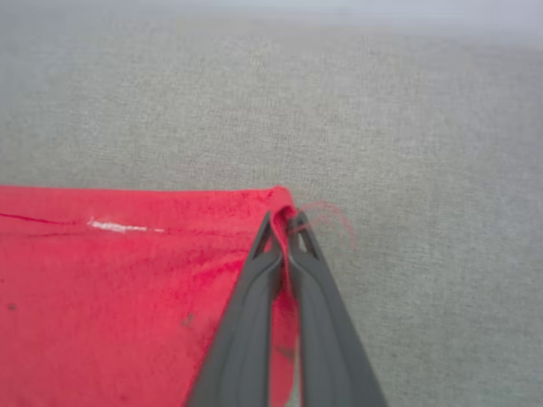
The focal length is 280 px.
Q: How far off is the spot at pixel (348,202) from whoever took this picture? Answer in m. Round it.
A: 0.20 metres
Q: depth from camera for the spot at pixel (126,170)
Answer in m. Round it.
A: 0.22 metres
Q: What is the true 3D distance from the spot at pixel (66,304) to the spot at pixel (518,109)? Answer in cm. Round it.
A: 37 centimetres
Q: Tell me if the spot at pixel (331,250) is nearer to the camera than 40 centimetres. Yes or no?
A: yes
